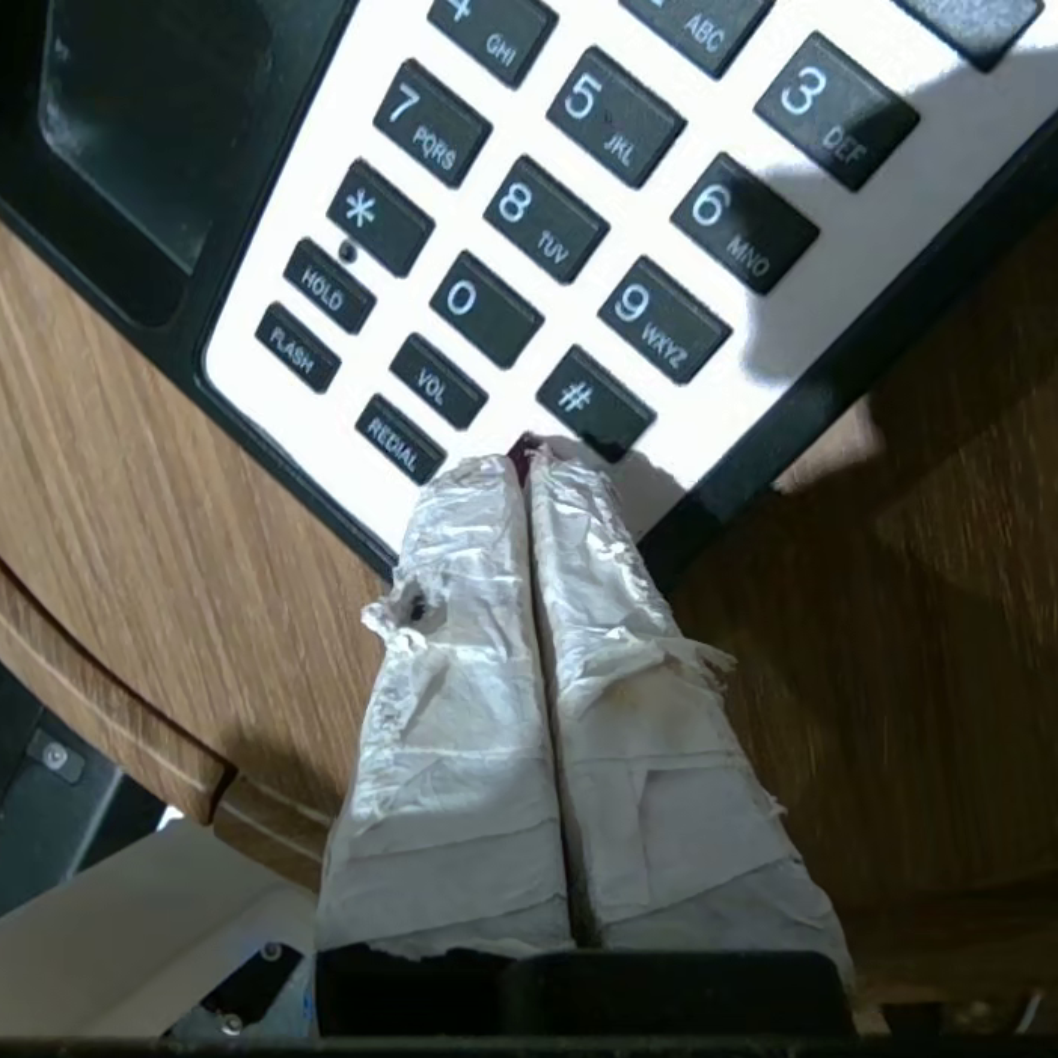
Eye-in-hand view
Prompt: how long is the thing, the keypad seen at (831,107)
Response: 0.015 meters.

